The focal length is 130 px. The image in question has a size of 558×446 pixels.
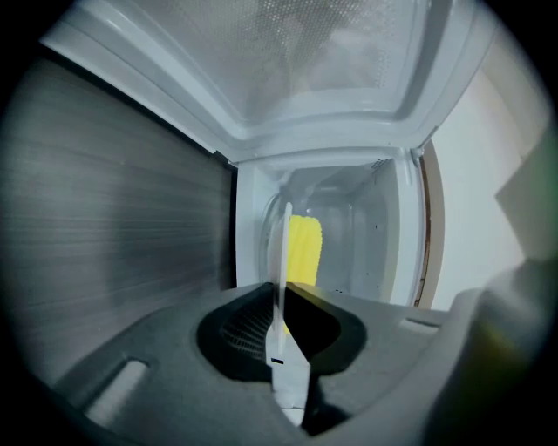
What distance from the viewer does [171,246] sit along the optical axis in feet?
0.333

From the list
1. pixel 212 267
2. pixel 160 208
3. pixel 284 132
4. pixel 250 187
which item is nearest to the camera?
pixel 160 208

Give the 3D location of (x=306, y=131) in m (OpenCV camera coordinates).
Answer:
(0.026, -0.088, 0.111)

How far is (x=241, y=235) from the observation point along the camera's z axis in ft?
0.583

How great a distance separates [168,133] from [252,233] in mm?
150

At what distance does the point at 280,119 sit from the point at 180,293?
192 mm

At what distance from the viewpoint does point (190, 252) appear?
0.397 feet

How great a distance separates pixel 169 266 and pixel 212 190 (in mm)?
97

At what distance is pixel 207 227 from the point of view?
14.4 cm

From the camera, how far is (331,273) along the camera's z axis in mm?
374

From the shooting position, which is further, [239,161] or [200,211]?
[239,161]

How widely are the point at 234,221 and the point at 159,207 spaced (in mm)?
109

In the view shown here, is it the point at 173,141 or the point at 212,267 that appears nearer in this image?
the point at 173,141

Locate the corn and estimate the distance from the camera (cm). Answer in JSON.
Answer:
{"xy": [304, 248], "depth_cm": 14.1}

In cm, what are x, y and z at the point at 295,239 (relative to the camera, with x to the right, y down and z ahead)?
(1.7, 2.0, 13.9)

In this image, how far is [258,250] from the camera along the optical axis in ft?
0.606

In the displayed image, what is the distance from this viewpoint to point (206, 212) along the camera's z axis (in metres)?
0.141

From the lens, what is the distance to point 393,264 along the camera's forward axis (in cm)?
12.9
